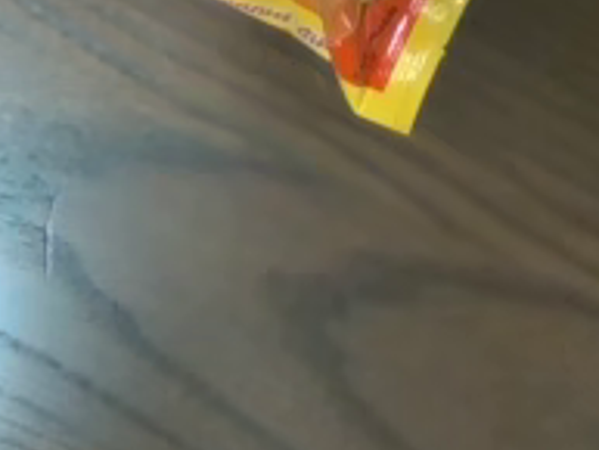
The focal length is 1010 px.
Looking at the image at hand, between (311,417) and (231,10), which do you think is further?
(311,417)

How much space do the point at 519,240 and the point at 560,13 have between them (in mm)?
62

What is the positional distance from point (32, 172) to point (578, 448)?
172 mm

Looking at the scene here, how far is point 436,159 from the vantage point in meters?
0.276

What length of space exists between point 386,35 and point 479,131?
0.049 meters

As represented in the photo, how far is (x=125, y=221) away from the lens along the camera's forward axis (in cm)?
26.7

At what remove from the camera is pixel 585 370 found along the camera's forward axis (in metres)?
0.297

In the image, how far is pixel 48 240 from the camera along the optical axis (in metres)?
0.265

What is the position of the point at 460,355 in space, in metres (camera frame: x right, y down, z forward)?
(0.043, 0.035, 0.291)

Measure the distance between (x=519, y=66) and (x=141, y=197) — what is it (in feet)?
0.347

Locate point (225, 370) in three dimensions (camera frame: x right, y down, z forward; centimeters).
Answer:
(-2.1, 4.0, 28.2)

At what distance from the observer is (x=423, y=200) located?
0.912 ft

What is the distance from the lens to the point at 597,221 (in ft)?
0.941

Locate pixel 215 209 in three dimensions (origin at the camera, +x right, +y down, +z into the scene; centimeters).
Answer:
(-2.3, -0.4, 27.0)

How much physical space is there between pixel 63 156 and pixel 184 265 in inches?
1.72

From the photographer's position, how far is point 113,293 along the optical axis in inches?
10.69

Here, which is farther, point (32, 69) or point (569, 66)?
point (569, 66)

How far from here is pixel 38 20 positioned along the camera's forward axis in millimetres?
250

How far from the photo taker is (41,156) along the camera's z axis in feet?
0.851

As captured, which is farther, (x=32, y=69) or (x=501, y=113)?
(x=501, y=113)

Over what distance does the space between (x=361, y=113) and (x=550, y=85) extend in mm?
57
